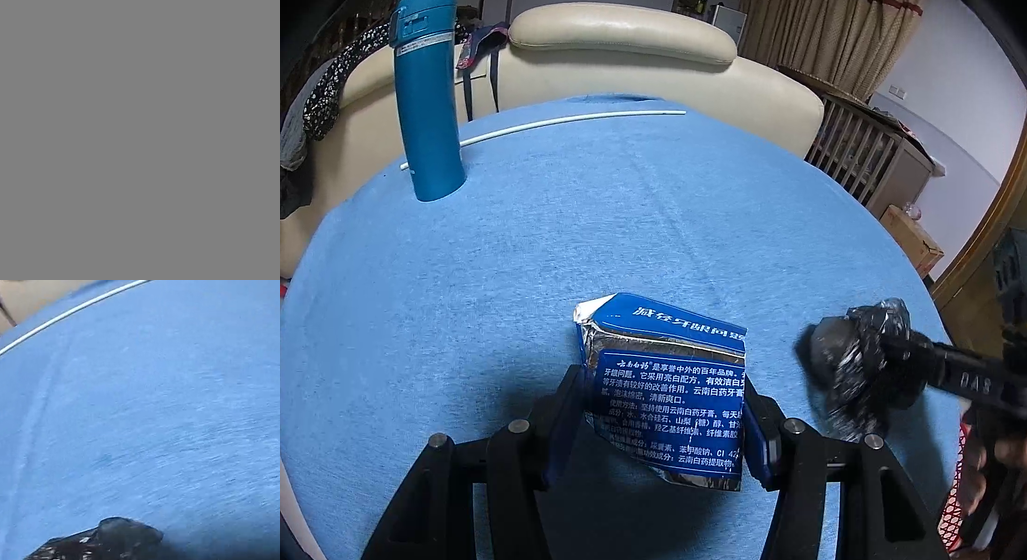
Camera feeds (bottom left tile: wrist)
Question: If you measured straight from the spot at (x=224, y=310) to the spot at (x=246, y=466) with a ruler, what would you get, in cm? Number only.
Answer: 24.0

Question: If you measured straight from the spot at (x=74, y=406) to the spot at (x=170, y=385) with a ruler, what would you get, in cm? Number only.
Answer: 9.0

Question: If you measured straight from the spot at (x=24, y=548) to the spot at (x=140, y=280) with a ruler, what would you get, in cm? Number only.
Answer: 51.6

